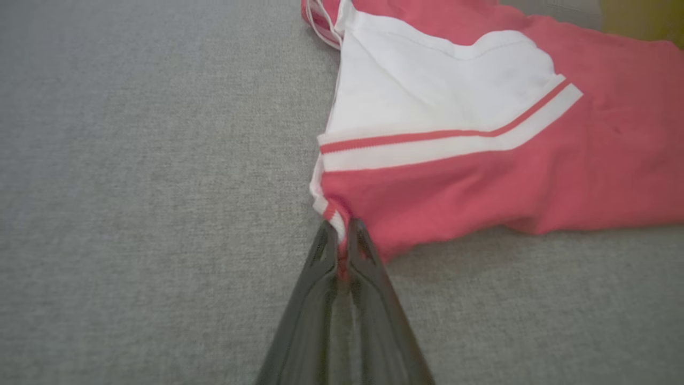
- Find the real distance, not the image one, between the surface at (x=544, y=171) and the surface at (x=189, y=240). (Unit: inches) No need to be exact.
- They're about 6 inches apart.
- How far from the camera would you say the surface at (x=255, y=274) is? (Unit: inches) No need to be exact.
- It's 4 inches away.
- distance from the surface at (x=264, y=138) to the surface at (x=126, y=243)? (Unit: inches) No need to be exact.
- They're about 3 inches apart.
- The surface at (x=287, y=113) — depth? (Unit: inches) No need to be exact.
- 5 inches from the camera.
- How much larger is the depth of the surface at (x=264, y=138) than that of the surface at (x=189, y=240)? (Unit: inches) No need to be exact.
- 1 inch more distance.
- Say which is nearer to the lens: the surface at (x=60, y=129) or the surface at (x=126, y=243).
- Going with the surface at (x=126, y=243).
